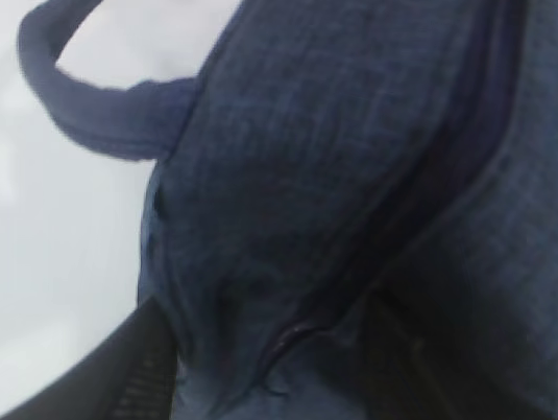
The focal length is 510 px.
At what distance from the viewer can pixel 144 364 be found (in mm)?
91

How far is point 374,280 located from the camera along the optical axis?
0.376 ft

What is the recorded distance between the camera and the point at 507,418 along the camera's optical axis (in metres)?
0.071

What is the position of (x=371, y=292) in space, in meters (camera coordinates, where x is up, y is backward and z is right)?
(-0.018, -0.113, 0.020)

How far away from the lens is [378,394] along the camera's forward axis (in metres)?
0.105

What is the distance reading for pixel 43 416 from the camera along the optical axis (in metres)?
0.071

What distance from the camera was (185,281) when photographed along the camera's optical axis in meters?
0.111

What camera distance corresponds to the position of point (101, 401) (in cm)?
7.5

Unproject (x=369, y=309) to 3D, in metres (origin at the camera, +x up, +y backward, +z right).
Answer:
(-0.021, -0.108, 0.019)

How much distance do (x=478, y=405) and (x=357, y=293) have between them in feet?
0.143

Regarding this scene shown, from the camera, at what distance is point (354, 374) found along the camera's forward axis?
0.116 metres

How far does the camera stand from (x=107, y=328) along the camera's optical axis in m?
0.219

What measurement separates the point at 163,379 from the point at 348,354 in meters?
0.041

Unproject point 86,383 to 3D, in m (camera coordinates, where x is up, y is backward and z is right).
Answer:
(-0.027, -0.079, -0.030)
